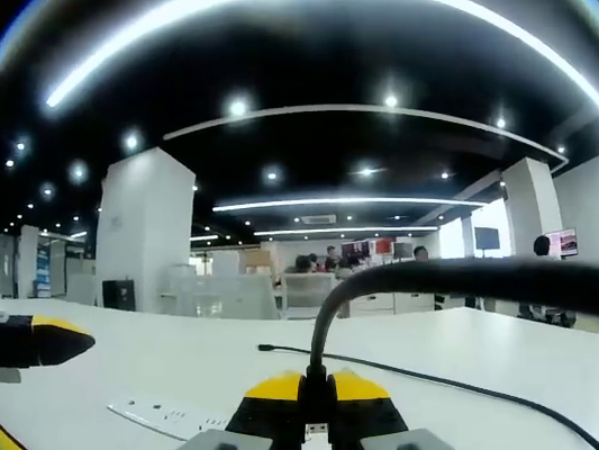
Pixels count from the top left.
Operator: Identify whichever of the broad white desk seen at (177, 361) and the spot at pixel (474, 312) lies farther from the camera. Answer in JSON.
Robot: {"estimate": "spot at pixel (474, 312)"}
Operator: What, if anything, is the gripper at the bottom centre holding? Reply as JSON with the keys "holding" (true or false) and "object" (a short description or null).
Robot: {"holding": true, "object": "black cable"}
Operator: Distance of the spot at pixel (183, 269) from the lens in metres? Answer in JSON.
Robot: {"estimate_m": 2.22}
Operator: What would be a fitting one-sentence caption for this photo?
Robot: A robot gripper works with black cabling at a white table in an open office with a dark ceiling.
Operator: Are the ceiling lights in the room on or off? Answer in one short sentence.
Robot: The ceiling lights are on.
